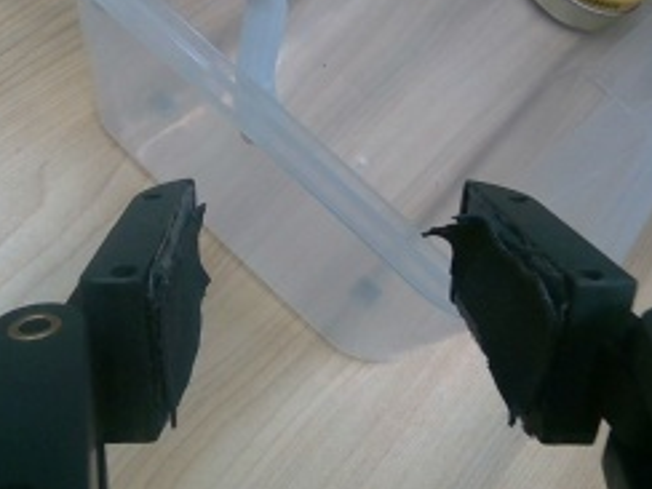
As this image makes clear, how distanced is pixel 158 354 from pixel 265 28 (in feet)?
0.302

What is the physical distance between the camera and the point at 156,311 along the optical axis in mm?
78

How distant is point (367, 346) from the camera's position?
0.229 metres

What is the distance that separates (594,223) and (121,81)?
6.54 inches

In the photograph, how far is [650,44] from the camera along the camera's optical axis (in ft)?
1.151

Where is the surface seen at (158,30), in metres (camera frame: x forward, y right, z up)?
(0.144, -0.043, 0.054)

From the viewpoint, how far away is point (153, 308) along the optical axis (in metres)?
0.077

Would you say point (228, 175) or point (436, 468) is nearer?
point (228, 175)

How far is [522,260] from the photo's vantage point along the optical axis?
0.291 ft

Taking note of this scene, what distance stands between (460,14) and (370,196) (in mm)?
220

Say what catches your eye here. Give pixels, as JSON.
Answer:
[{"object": "box wall", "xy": [295, 196]}]

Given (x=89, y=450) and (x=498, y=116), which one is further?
(x=498, y=116)

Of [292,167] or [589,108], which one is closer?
[292,167]

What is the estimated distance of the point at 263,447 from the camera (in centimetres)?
21.3

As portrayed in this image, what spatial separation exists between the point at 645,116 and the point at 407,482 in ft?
0.499

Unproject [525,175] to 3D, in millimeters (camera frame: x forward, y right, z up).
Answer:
(290, 97, 34)

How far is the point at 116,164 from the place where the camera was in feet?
0.770

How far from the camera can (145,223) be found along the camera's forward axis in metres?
0.093
